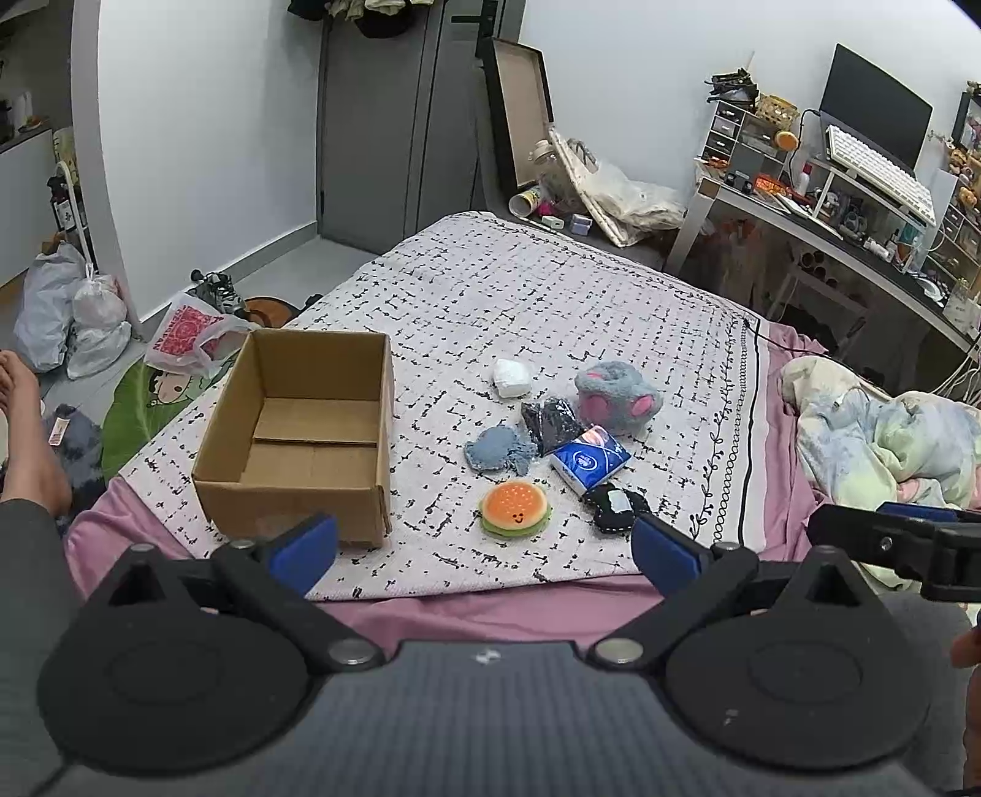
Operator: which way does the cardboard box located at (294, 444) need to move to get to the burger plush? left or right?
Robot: right
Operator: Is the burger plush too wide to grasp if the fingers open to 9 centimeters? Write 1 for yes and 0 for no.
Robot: 0
